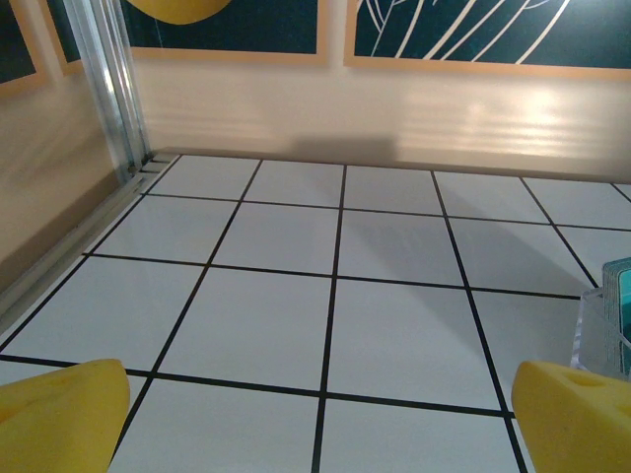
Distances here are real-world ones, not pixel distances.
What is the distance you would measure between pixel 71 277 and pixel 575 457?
1.044ft

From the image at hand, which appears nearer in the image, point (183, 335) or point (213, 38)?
point (183, 335)

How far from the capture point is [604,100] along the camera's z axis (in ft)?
1.388

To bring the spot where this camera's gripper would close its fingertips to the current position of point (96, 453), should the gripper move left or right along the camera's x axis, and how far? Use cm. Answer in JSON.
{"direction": "left", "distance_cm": 4.8}

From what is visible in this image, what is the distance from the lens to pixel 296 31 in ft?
1.380

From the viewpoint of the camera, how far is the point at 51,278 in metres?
0.291

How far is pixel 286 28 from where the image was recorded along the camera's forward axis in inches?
16.53

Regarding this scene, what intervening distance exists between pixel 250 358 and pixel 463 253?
195mm

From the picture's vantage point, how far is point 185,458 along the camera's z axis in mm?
187

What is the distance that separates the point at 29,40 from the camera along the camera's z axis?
354 mm

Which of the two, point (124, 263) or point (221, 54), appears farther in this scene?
point (221, 54)

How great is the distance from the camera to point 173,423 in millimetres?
202

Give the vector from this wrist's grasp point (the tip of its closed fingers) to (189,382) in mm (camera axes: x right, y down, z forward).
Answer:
(-72, 48, 128)

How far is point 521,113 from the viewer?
440 millimetres

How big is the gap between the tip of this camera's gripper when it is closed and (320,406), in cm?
13.0

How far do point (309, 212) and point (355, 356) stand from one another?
6.64 inches

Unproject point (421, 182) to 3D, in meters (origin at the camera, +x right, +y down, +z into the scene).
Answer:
(0.117, -0.061, 0.424)

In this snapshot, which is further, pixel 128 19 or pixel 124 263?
pixel 128 19

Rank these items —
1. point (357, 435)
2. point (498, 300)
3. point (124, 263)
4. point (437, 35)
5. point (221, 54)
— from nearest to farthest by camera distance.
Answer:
point (357, 435) < point (498, 300) < point (124, 263) < point (437, 35) < point (221, 54)

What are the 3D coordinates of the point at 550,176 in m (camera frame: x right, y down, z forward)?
(0.291, -0.076, 0.474)

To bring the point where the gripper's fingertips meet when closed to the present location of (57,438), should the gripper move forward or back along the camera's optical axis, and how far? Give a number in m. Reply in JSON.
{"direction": "back", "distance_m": 0.024}

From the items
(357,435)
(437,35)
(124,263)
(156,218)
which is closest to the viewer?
(357,435)

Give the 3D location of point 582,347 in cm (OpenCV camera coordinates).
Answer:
(14.6, 5.9, 20.9)

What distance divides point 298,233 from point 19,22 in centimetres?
31.0

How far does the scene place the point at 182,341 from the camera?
0.245 meters

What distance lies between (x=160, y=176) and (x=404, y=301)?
0.980 feet

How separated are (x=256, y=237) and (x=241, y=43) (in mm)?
240
